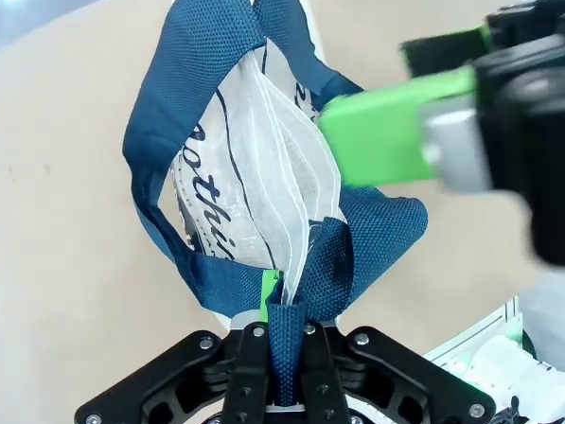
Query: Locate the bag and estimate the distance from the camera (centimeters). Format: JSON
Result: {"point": [257, 170], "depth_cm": 12.0}
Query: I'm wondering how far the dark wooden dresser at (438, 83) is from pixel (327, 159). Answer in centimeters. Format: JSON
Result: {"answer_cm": null}
